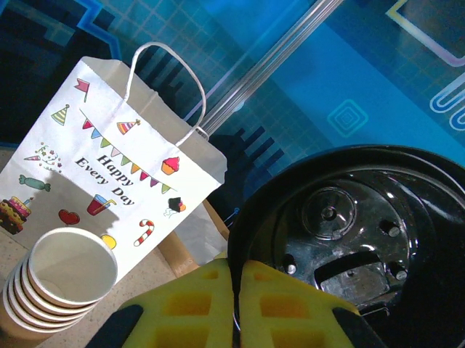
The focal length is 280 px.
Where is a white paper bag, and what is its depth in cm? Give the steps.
Pixel: (99, 167)
Edge pixels: (44, 110), (189, 212)
Size in the image = sqrt((189 - 44)**2 + (212 - 110)**2) = 177 px
True size ~ 20.9 cm
Depth = focal length * true size / size in the image = 280 * 20.9 / 177 = 33.1 cm
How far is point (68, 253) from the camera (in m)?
0.320
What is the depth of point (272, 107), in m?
0.781
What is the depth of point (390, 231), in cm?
9.5
